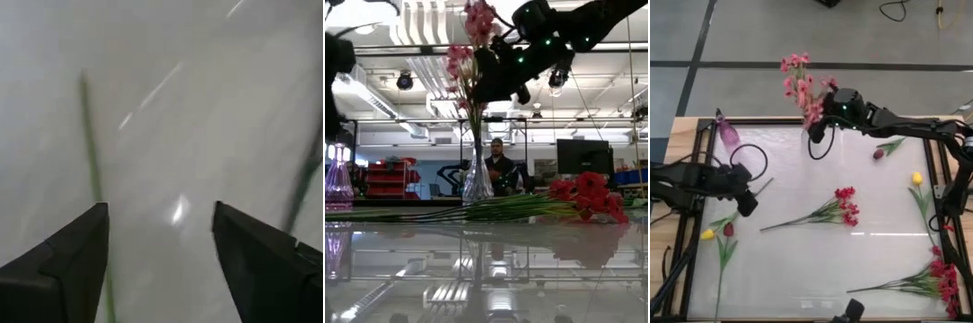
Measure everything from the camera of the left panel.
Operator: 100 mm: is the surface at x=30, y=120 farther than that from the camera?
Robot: yes
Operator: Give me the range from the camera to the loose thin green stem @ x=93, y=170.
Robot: Its depth is about 211 mm.
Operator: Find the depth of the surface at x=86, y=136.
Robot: Its depth is about 214 mm.
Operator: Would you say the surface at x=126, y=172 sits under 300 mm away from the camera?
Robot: yes
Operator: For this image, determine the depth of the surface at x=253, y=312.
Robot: It's roughly 80 mm from the lens.
